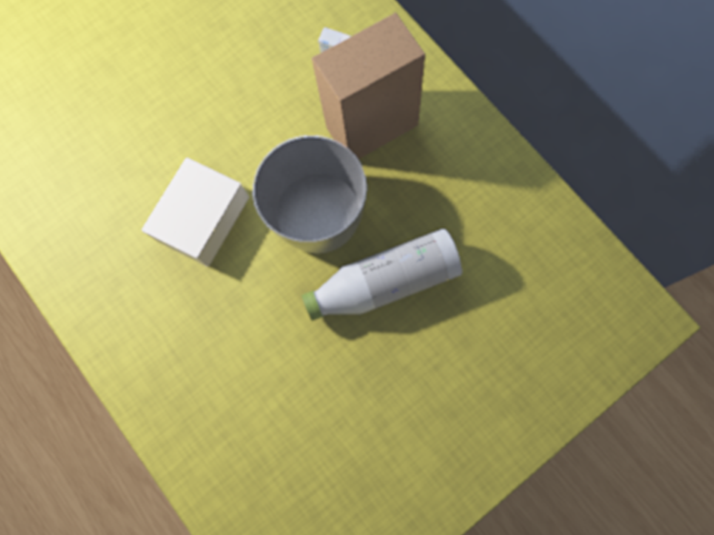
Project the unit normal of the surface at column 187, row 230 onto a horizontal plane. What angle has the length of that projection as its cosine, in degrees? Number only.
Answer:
90
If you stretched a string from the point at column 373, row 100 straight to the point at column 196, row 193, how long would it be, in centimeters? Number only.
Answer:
21
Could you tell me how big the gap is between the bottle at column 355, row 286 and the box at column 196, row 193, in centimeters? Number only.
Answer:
11
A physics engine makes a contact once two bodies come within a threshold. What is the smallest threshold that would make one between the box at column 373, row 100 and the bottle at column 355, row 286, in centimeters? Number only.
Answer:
12
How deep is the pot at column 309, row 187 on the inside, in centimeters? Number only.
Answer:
7
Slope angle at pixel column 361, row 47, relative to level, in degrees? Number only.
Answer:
0
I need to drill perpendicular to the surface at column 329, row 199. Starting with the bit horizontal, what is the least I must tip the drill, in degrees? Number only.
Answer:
90
